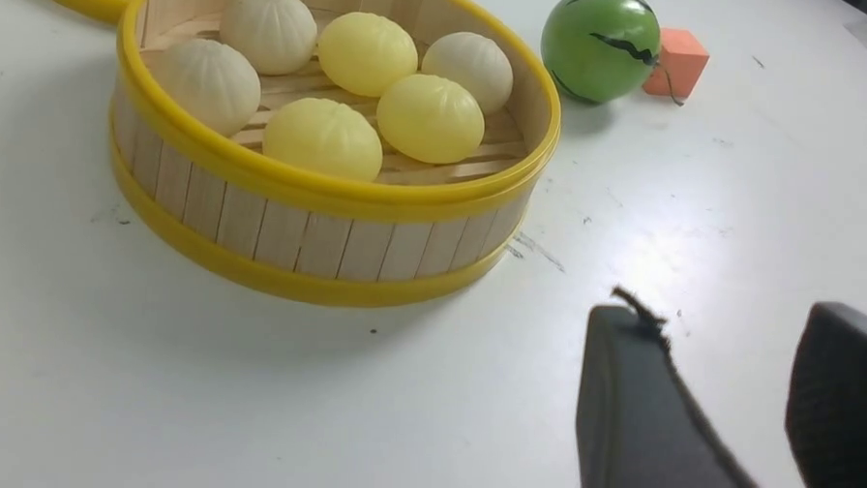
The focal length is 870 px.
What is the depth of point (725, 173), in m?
0.564
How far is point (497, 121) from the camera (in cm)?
48.1
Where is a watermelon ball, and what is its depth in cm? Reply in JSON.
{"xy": [600, 31], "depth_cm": 54.2}
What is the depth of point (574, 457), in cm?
35.5
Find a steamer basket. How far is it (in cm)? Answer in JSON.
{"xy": [321, 239], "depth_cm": 36.3}
